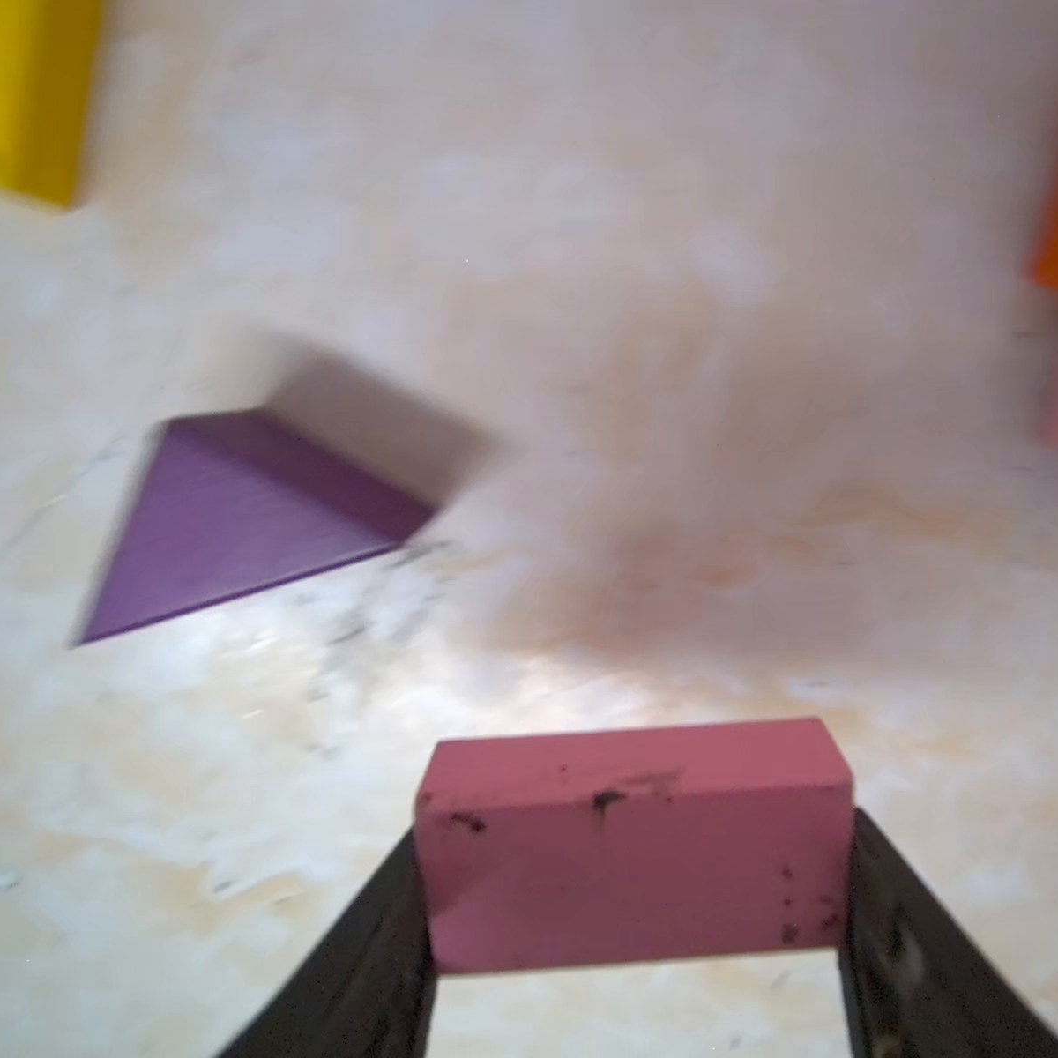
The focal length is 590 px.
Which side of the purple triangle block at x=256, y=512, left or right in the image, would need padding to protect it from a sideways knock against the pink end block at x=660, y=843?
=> right
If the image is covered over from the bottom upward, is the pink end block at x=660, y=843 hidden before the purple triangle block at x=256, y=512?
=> yes
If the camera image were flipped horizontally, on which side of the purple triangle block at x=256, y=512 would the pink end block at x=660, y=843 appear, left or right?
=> left
